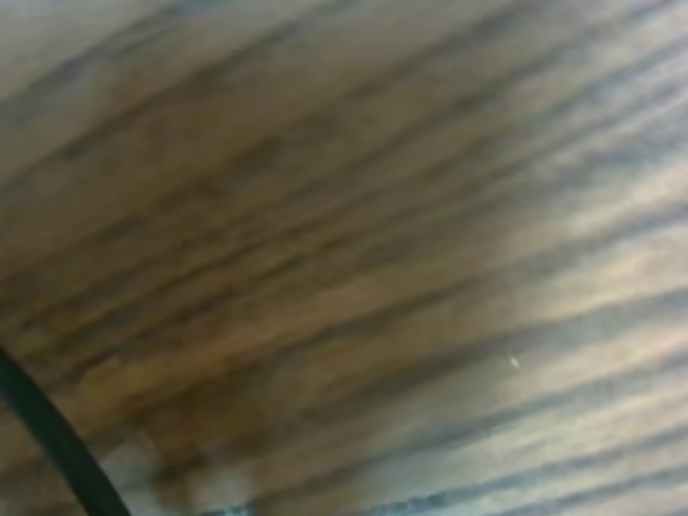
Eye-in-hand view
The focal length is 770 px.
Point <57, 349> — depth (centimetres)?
Its depth is about 8.7 centimetres.

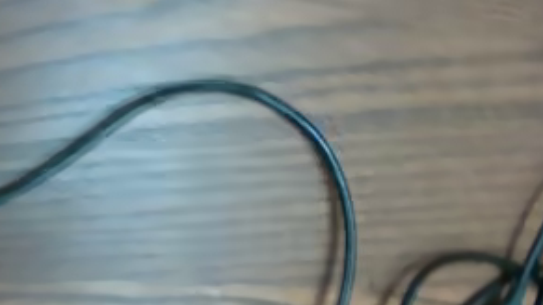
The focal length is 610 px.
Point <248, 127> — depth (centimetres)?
Its depth is about 25.2 centimetres.

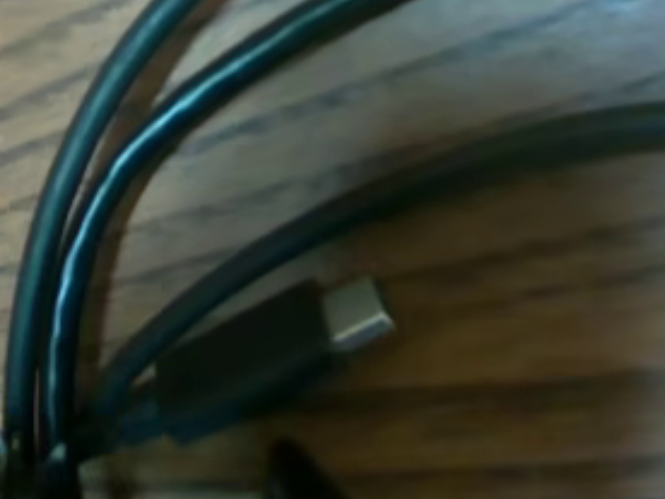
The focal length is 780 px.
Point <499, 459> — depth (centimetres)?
Its depth is about 9.8 centimetres.

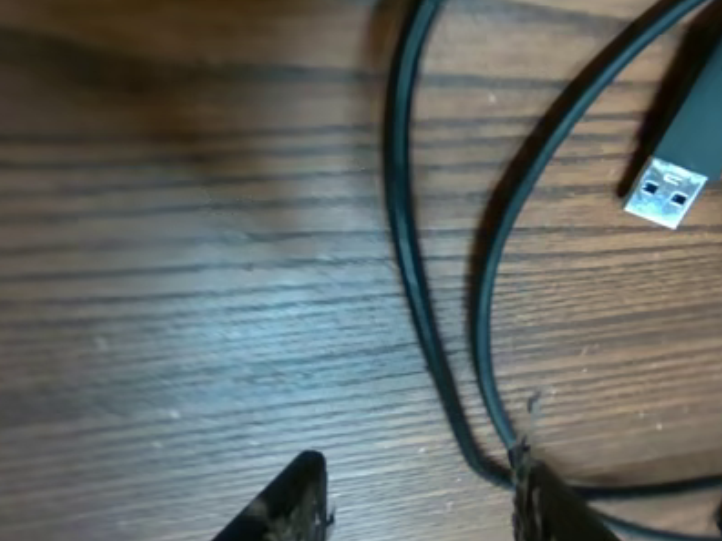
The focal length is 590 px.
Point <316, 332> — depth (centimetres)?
Its depth is about 12.4 centimetres.

